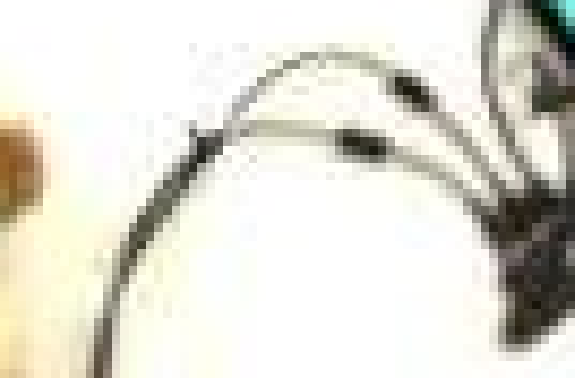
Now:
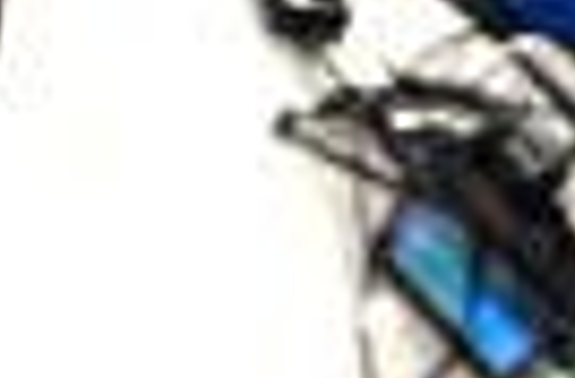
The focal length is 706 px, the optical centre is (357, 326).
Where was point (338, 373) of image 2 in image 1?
[459, 71]
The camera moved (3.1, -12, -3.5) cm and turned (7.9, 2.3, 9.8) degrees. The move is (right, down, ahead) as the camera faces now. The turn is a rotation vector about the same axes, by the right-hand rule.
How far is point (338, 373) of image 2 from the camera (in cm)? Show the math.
Same point in image 1: (459, 71)
Lens distortion: too large to triangulate
Depth by eye ~ 40.1 cm
